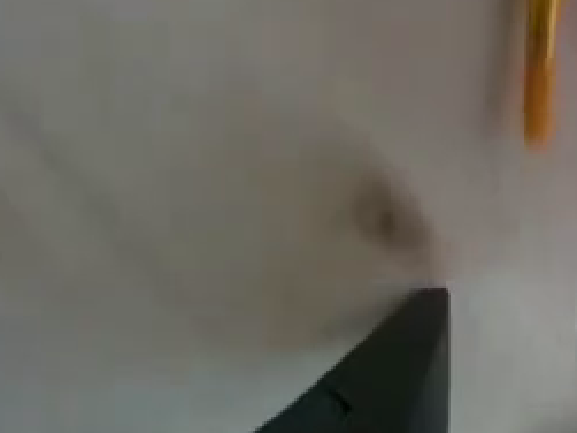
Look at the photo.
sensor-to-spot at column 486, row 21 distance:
9.3 cm
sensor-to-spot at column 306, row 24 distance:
8.7 cm
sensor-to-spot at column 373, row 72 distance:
9.2 cm
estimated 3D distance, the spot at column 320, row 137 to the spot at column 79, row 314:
3.4 cm
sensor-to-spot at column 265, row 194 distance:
9.4 cm
